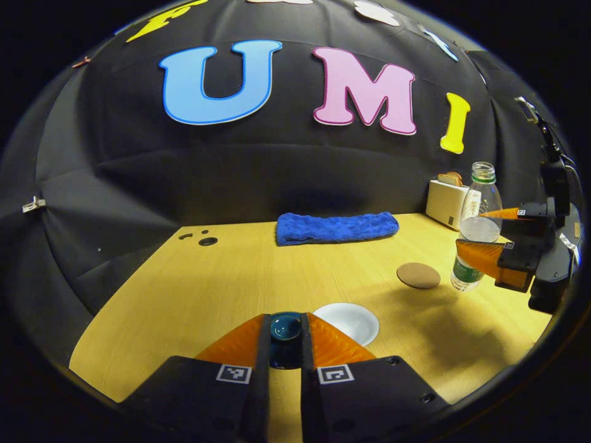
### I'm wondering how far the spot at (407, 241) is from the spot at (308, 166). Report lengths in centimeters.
The direct distance between the spot at (308, 166) and the spot at (407, 241) works out to 36.1 cm.

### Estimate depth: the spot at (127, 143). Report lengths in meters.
The spot at (127, 143) sits 0.361 m from the camera.

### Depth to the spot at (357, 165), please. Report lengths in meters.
The spot at (357, 165) has a depth from the camera of 0.552 m.

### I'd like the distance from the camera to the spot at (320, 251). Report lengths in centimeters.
Relative to the camera, the spot at (320, 251) sits at a depth of 45.2 cm.

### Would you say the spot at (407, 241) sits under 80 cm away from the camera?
yes

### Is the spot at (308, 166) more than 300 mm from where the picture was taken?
yes

